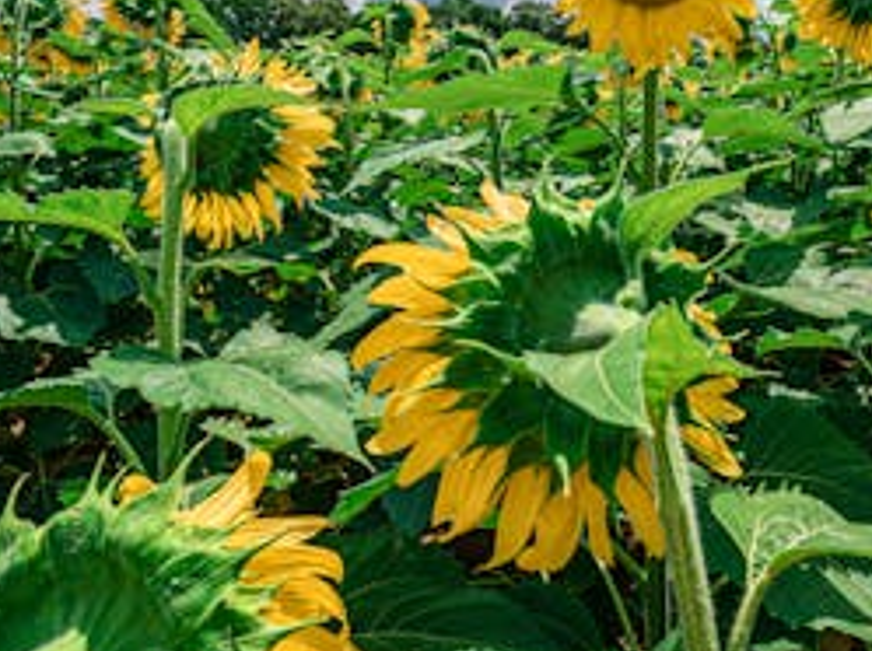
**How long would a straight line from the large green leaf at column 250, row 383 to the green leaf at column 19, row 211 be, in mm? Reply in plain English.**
The 3D distance between the large green leaf at column 250, row 383 and the green leaf at column 19, row 211 comes to 249 mm.

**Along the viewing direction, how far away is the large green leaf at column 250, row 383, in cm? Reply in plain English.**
The camera sees the large green leaf at column 250, row 383 at a depth of 86.7 cm.

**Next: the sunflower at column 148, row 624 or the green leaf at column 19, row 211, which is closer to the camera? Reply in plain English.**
Comparing the sunflower at column 148, row 624 with the green leaf at column 19, row 211, the nearer to the camera is the sunflower.

